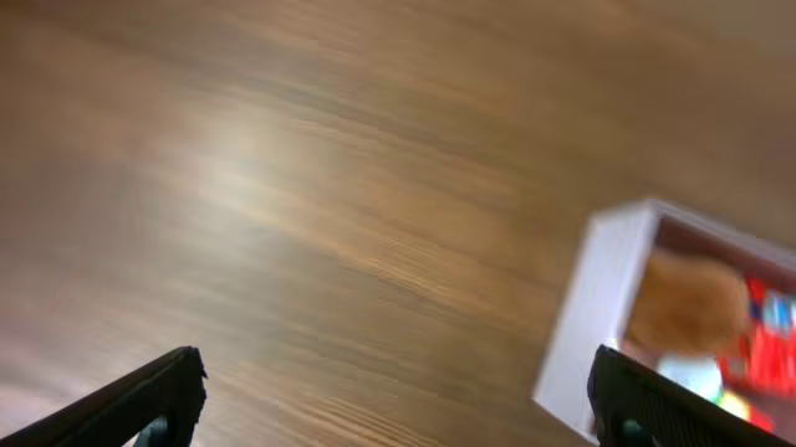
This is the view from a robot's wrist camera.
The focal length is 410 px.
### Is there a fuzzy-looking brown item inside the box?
Yes, there's a brown, fuzzy-looking item in it.

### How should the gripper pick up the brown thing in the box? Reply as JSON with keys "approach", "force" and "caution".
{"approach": "from above, through the open top", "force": "gentle", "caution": "avoid the box walls and the red items next to it"}

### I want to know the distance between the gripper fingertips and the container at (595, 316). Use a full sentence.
Measured at the fingertips, my distance to the container at (595, 316) is 284 mm.

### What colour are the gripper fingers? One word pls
Black

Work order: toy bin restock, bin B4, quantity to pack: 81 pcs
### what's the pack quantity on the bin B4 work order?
81 pcs

